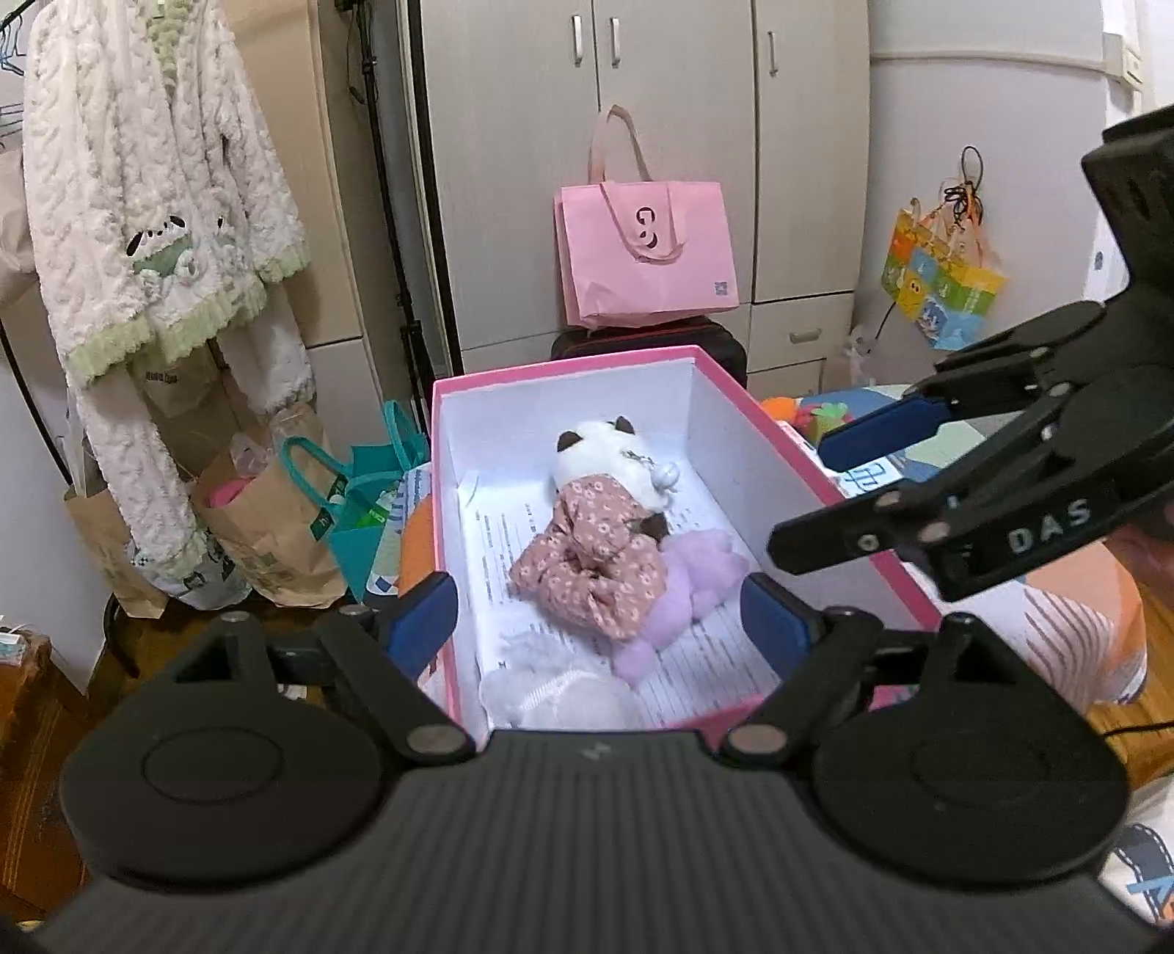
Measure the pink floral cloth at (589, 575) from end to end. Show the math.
Actual size ≈ 7.7 cm
Endpoints: (563, 618), (636, 502)
Size in the image = √((636 − 563)² + (618 − 502)²) = 137 px
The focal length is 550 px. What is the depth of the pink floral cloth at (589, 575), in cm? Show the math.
Distance from the camera = focal length × actual size ÷ size in the image = 550 × 7.7 ÷ 137 = 30.9 cm
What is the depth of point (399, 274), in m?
1.175
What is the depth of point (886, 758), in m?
0.051
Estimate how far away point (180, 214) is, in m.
0.546
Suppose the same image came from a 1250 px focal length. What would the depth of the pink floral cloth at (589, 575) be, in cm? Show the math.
Distance from the camera = focal length × actual size ÷ size in the image = 1250 × 7.7 ÷ 137 = 70.3 cm
